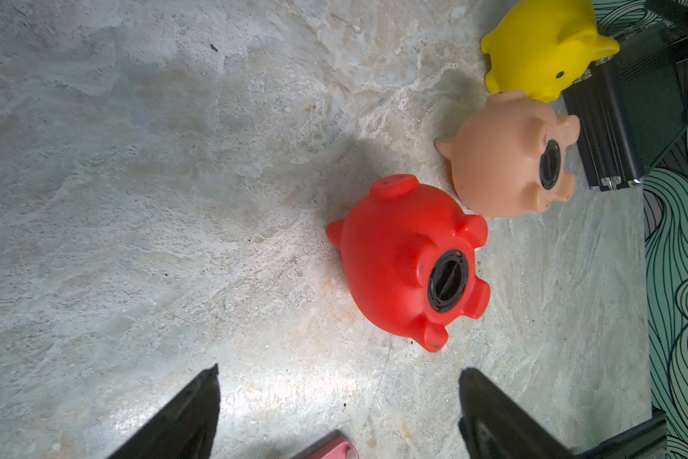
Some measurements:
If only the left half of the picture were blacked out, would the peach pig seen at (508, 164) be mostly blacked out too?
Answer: No.
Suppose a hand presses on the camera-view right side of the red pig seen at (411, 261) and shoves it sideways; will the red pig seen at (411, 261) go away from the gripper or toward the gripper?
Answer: Toward the gripper.
